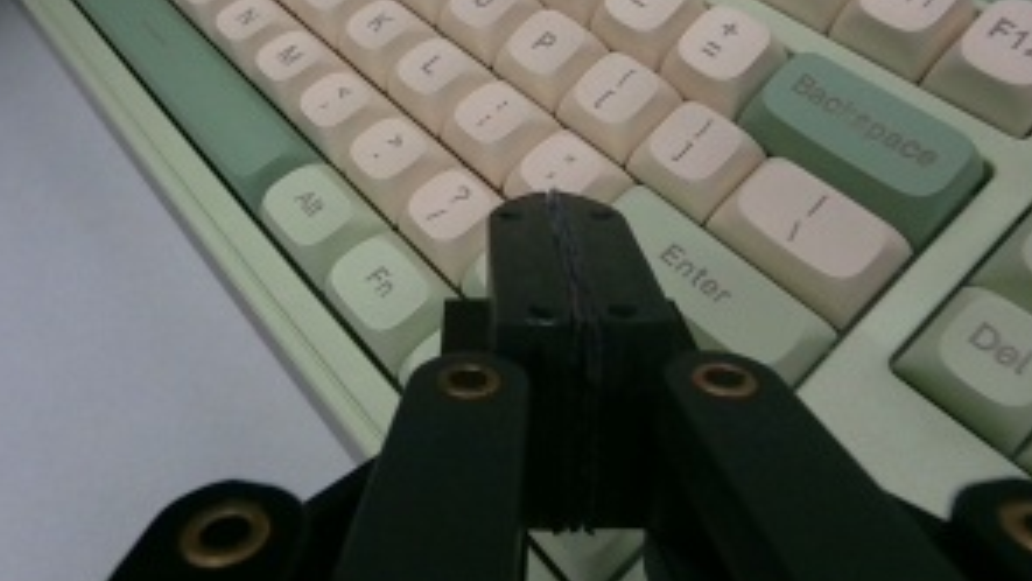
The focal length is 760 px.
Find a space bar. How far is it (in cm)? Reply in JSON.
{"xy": [253, 145], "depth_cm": 15.7}
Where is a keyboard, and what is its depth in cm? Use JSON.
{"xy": [428, 5], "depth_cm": 16.9}
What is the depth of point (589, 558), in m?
0.099
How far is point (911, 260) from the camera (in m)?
0.121
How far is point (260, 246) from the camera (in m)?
0.149
